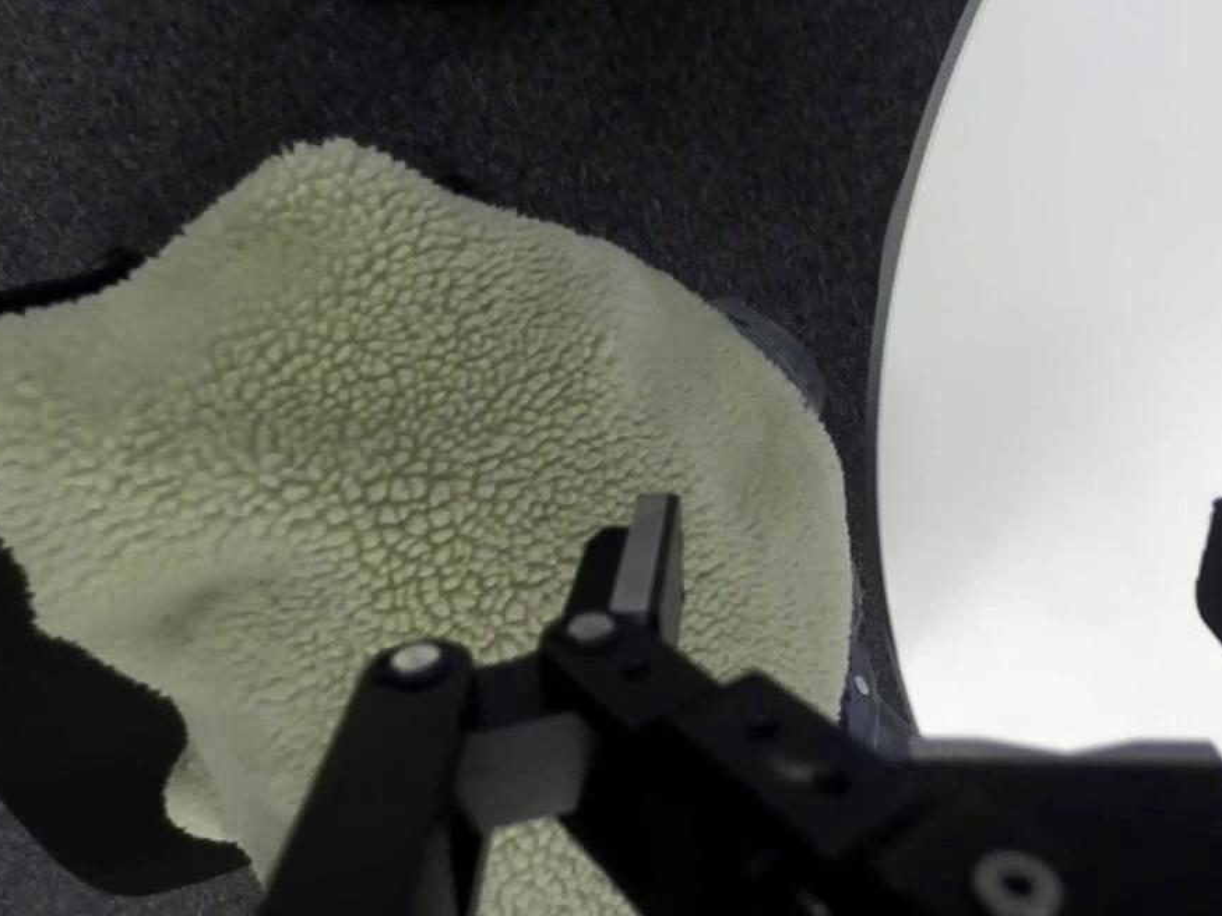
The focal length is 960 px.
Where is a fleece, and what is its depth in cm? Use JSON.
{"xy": [306, 443], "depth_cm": 24.8}
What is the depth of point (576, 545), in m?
0.269
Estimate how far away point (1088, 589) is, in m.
0.586
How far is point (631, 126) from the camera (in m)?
1.185
